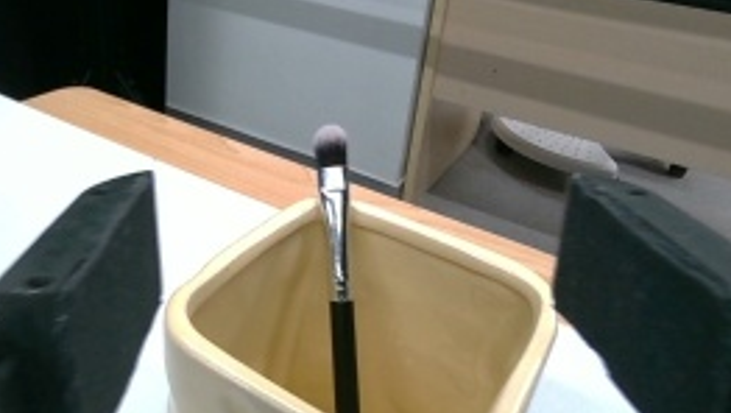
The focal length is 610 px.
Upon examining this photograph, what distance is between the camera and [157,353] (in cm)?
27.1

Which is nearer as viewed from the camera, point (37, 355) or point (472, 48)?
point (37, 355)

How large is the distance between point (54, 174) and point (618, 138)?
1.183 meters

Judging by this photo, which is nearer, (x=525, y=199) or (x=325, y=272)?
(x=325, y=272)

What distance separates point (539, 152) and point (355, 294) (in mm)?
1661

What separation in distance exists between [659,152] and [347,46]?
0.720 meters

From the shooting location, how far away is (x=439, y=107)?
1520 millimetres

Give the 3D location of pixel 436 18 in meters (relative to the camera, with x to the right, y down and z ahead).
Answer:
(0.155, -0.418, 1.343)

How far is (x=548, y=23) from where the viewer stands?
1.254 m

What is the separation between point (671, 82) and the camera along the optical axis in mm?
1212

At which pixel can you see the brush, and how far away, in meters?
(338,288), 0.174 meters

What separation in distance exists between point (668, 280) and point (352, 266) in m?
0.125

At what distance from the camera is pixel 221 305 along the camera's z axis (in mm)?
160

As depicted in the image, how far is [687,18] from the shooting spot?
114.0 cm

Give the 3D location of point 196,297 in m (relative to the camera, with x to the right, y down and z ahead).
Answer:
(-0.041, 0.022, 0.146)

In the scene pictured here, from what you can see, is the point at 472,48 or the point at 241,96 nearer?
the point at 472,48

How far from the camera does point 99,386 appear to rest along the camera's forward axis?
2.92 inches

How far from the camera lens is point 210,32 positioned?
1643 millimetres
